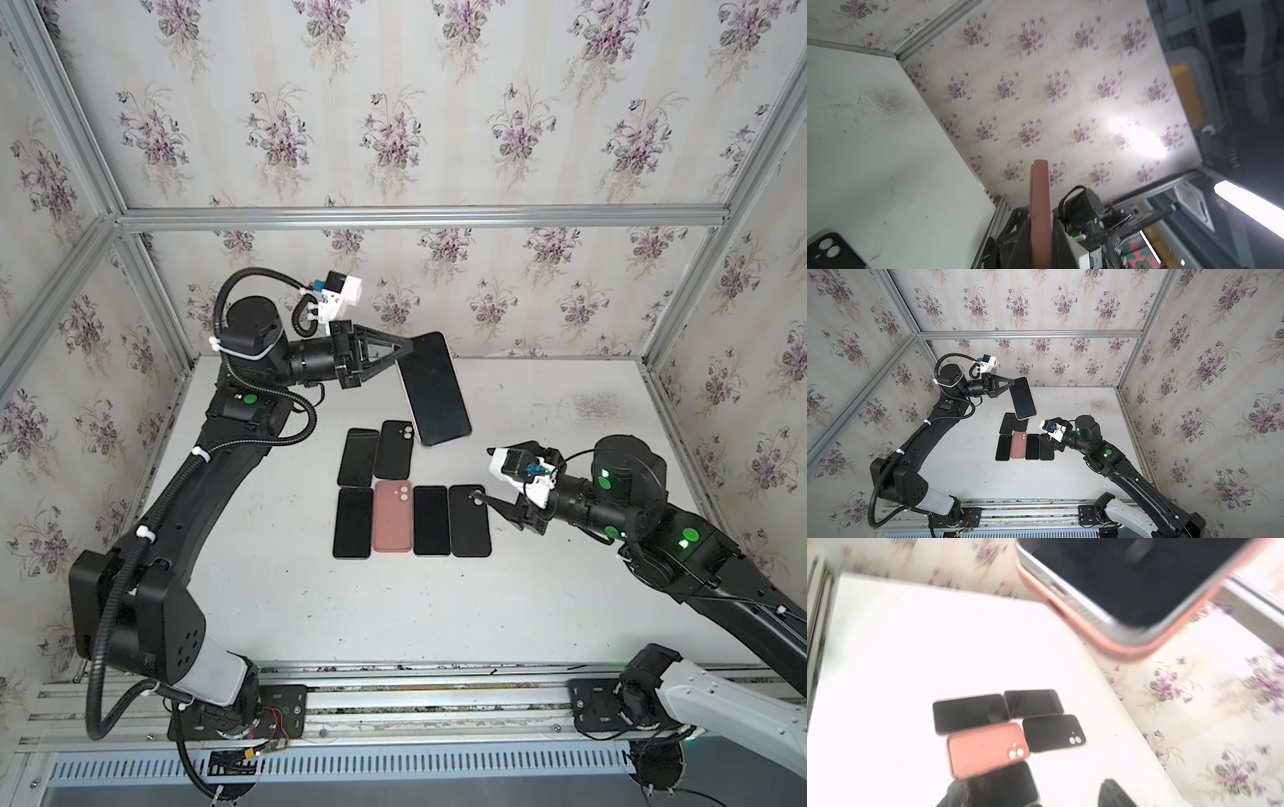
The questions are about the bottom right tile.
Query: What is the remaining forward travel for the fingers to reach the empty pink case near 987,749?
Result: Roughly 23.4 cm
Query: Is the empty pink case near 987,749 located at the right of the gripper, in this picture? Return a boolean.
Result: False
